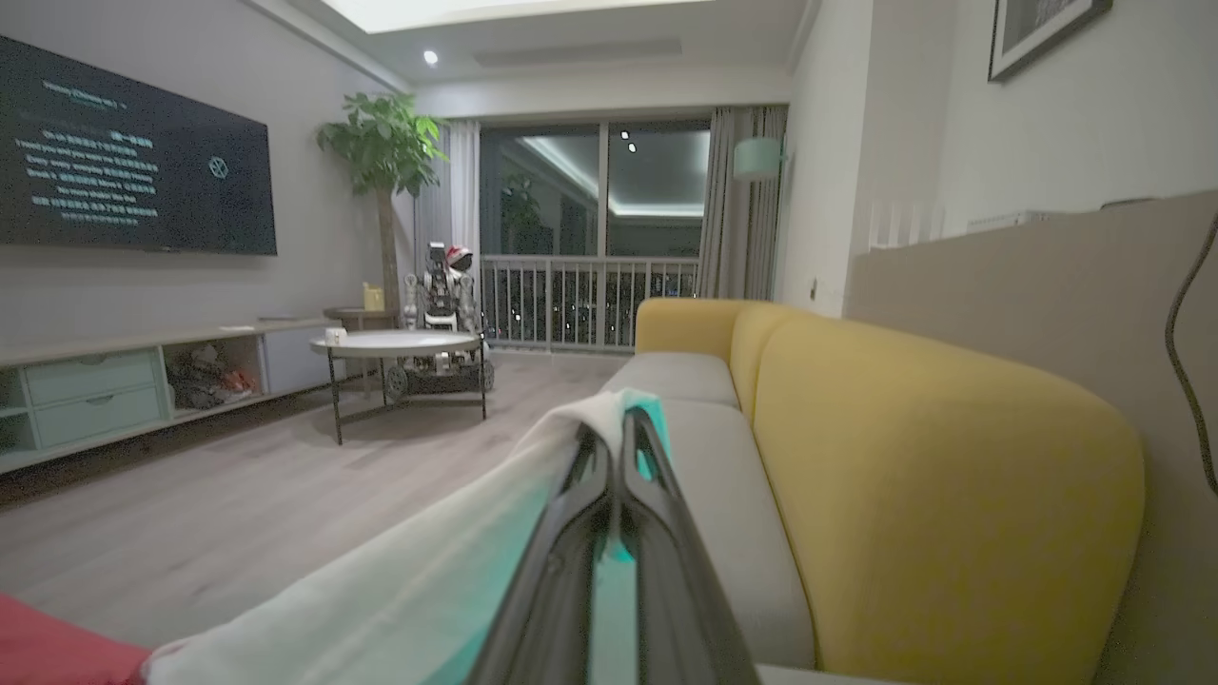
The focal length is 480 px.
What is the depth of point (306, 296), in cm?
273.1
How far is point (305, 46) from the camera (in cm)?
254.8
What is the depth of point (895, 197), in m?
1.54
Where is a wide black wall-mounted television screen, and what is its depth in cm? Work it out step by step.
Location: (133, 152)
Edges: (133, 248), (141, 82)
Span in the image = √((141 − 133)² + (248 − 82)²) = 166 px
True span ≈ 66.0 cm
Distance from the camera = focal length × true span / span in the image = 480 × 66.0 / 166 = 190.8 cm
